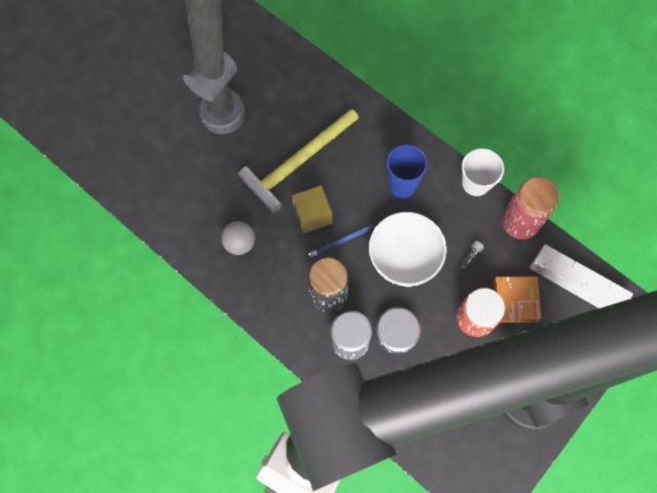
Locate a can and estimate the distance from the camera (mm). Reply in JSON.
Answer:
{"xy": [397, 330], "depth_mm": 1386}

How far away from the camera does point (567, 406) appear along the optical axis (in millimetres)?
1205

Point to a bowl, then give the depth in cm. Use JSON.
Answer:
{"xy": [408, 249], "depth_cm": 146.8}

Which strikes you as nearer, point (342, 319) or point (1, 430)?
point (342, 319)

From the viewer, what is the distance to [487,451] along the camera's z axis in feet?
4.426

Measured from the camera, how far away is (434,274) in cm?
140.5

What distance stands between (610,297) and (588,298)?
0.040 metres

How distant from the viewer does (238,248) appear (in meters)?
1.422

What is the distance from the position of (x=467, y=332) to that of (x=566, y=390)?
2.061 feet

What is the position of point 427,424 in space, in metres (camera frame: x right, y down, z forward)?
(0.105, 0.188, 0.766)

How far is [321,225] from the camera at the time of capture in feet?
4.852

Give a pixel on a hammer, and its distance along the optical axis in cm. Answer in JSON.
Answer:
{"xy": [293, 162], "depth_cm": 150.7}

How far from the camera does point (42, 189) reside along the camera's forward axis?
2198 mm

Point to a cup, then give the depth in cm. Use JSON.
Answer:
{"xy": [480, 172], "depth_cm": 151.7}

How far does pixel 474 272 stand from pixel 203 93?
0.640 m

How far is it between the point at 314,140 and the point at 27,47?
0.693 meters

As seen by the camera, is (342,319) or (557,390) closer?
(557,390)

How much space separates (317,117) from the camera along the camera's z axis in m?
1.566

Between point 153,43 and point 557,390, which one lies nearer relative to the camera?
point 557,390

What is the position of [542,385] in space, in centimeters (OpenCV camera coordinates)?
(22.3, 14.5, 75.8)

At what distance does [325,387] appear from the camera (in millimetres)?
767
